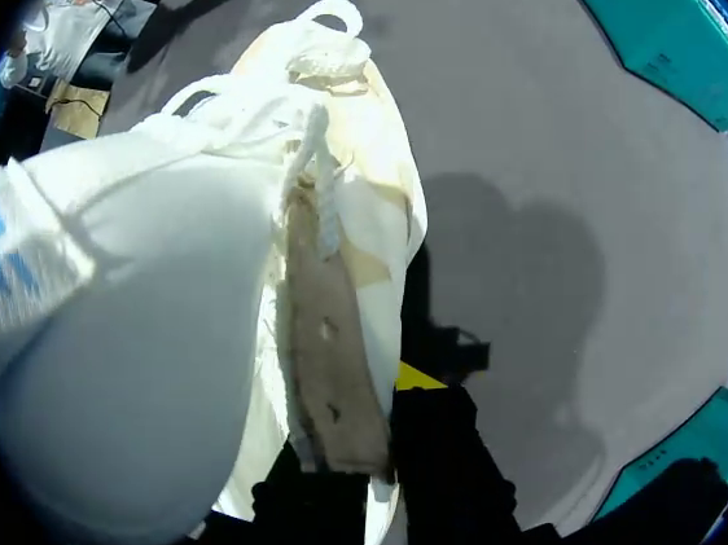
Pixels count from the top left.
Estimate the distance between the camera and pixel (432,268). In millimeters, please. Answer in JSON.
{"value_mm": 147}
What distance is pixel (425,66) from the camera at, in millimeters? Answer in JSON.
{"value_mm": 142}
what is distance of pixel (521,214) to the camera
In millimeters, please. Answer in JSON.
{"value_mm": 139}
Pixel (432,268) and pixel (521,214): distance, in millimeters? Answer in JSON.
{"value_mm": 63}
Is pixel (479,310) at less than 90 millimetres from the camera? Answer in JSON.
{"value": false}
How far from the camera would you say pixel (558,307) is, in millimeters? Answer in JSON.
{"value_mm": 138}
Say the depth of pixel (568,152). In millimeters, please. Answer in JSON.
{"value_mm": 132}
Tell me the distance from the camera to pixel (570,161). In millimeters, please. Answer in JSON.
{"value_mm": 132}
